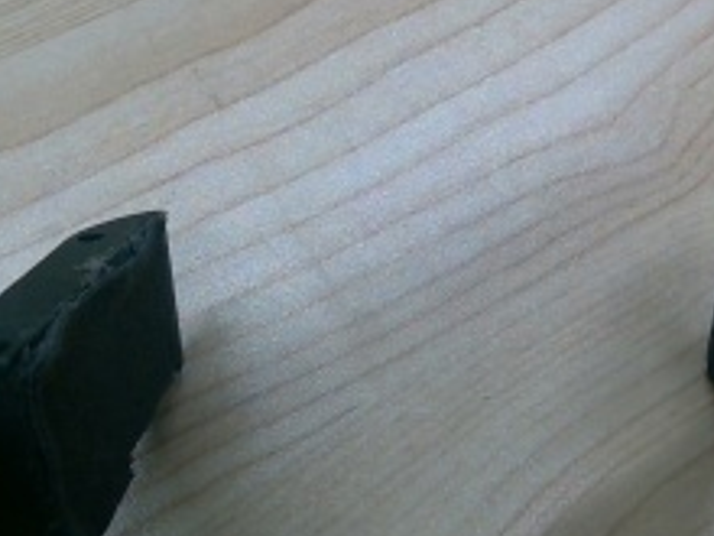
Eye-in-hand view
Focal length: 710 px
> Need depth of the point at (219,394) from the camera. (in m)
The depth is 0.10 m.
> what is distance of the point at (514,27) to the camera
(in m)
The point at (514,27) sits about 0.13 m away.
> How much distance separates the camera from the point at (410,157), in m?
That's 0.12 m.
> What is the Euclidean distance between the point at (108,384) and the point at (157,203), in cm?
Roughly 5 cm in a straight line.
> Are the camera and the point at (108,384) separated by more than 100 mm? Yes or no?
no
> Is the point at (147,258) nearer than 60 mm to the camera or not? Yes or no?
no
